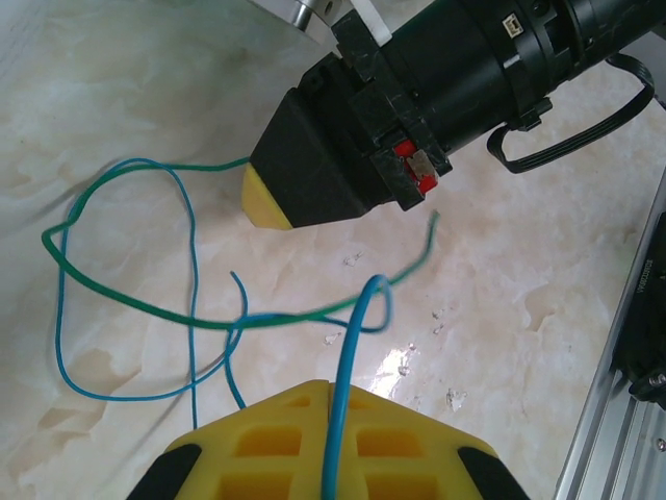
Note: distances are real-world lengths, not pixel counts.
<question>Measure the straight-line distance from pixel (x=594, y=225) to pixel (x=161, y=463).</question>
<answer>~41.6 cm</answer>
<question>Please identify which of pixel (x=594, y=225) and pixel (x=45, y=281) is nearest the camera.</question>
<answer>pixel (x=45, y=281)</answer>
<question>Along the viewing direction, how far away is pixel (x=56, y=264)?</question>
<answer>~19.9 cm</answer>
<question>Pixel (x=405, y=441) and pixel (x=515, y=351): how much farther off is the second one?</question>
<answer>~22.6 cm</answer>
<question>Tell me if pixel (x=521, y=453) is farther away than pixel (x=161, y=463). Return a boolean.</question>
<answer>true</answer>
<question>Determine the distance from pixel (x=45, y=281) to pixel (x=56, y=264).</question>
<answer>~1.0 cm</answer>
